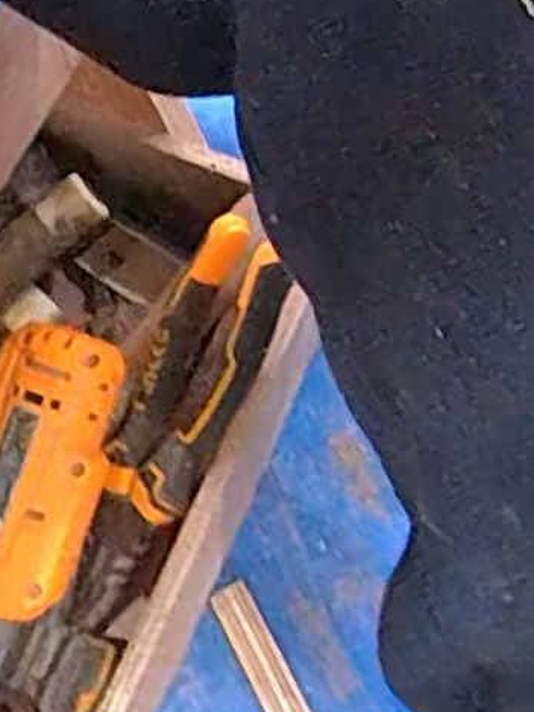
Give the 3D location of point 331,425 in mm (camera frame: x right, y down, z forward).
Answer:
(33, 35, 529)

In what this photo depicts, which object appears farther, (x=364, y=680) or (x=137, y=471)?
(x=364, y=680)

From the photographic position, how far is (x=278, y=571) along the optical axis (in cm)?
51.3

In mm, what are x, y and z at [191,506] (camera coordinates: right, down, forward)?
(-31, 62, 436)

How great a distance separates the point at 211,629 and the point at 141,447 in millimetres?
101

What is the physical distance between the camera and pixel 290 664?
1.637 feet

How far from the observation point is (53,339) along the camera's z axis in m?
0.42

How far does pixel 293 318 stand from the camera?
44.8cm

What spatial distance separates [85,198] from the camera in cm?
48.5

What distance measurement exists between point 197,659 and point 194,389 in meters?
0.13

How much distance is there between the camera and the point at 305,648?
0.50 metres

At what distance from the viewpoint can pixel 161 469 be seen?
0.45 metres

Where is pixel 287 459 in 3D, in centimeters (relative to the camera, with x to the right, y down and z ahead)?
(1.0, 5.1, 52.5)

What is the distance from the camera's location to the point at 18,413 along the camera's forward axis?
1.371 ft

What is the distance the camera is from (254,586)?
0.51m

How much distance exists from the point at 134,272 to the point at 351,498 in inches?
6.43

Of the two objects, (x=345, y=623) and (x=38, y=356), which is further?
(x=345, y=623)

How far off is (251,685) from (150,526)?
0.10 m

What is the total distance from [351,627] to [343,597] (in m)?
0.01

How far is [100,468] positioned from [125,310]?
0.12m
